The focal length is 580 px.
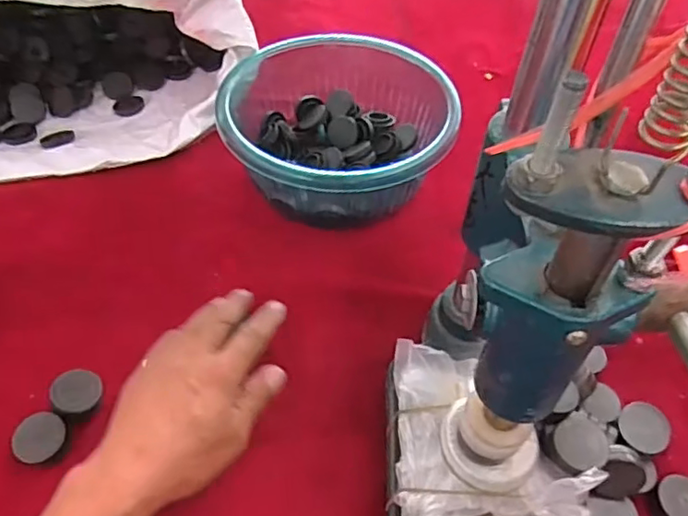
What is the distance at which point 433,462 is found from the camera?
36.4cm

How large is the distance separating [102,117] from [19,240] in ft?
0.612

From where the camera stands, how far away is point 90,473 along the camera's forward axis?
1.071 feet

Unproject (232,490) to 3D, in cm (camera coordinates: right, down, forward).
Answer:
(-6.9, 14.4, 36.1)

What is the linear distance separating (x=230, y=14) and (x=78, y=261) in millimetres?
277

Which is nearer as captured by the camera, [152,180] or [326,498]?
[326,498]

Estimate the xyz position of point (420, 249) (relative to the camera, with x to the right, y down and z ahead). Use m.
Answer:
(0.066, -0.008, 0.503)

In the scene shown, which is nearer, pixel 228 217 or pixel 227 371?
pixel 227 371

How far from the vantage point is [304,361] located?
436 mm

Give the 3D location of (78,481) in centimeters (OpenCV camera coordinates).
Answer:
(-14.7, 12.4, 32.4)

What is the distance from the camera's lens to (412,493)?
354 mm

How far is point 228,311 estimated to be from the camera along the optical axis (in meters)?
0.441

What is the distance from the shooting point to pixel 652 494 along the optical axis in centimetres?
38.0

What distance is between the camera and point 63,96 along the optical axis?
63.0 cm

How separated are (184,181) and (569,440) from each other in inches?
15.51

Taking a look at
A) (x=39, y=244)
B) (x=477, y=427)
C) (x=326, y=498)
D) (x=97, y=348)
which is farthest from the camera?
(x=39, y=244)

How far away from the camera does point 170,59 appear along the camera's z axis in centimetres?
67.5

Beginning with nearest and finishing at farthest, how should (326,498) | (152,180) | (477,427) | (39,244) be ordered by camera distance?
(477,427) → (326,498) → (39,244) → (152,180)

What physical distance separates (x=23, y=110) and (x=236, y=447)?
0.457m

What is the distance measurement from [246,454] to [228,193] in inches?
9.87

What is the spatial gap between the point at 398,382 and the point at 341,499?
3.30 inches

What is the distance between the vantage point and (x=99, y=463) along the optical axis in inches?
13.04

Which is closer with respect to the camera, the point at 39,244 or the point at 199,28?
the point at 39,244
